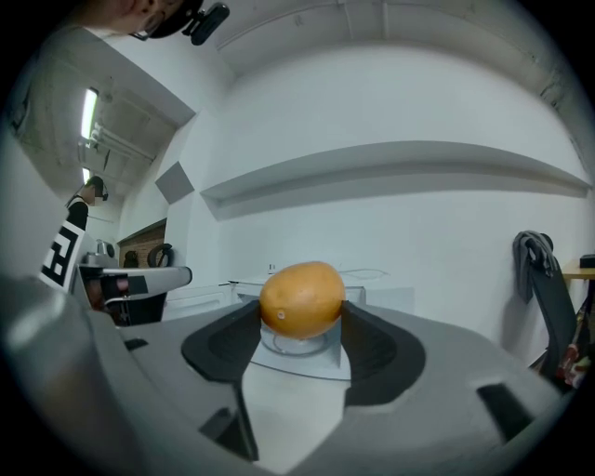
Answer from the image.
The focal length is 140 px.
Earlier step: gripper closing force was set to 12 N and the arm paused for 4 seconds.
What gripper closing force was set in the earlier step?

The gripper closing force was set to 12 N.

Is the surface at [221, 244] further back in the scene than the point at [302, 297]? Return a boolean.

true

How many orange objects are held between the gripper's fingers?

There is one orange object between the fingers.

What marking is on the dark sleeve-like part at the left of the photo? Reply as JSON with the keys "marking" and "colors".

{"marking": "blocky square pattern", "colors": ["black", "white"]}

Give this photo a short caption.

Gripper holding an orange object

